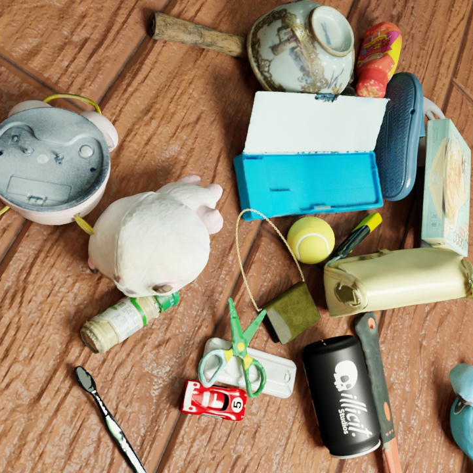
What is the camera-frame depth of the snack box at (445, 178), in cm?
97.8
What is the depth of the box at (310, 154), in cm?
86.1
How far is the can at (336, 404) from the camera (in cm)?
80.2
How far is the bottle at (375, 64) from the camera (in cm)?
97.3
